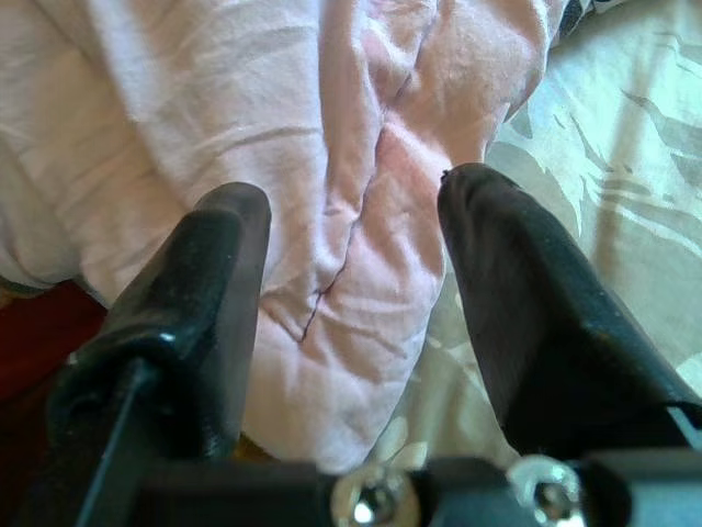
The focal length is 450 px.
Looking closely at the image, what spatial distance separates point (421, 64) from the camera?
137 millimetres

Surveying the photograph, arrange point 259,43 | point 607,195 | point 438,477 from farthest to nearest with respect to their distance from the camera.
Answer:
point 607,195, point 259,43, point 438,477

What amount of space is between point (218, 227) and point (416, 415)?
0.362ft

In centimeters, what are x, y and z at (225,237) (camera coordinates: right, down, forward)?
(-2.0, -0.4, 7.0)

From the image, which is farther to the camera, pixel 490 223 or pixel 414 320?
pixel 414 320

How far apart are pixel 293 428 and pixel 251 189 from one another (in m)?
0.07

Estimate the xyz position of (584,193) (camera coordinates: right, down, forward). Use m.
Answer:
(0.088, -0.025, 0.160)

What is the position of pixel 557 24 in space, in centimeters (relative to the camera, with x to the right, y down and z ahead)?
(7.3, -8.2, 14.9)

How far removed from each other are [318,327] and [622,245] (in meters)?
0.11

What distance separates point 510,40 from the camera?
13.6cm

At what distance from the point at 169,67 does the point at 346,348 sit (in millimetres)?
94

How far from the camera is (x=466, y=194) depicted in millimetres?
95

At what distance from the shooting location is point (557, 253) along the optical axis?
0.207 ft

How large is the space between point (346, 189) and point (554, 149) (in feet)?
0.29

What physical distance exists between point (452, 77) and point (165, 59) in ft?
0.28

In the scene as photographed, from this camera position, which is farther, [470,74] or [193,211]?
[470,74]

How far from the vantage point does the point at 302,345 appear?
130 millimetres

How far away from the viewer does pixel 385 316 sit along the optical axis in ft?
0.44

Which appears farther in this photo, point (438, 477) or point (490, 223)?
point (490, 223)

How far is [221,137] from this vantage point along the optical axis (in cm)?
11.9

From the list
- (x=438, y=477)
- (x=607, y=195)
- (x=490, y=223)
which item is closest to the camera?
(x=438, y=477)

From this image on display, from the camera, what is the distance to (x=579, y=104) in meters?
0.17

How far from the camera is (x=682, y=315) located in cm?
14.4
